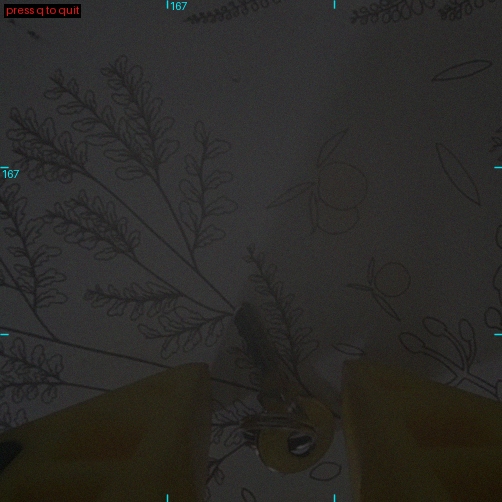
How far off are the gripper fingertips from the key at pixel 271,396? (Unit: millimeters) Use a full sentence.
The key at pixel 271,396 sits 2mm from the gripper's fingertips.
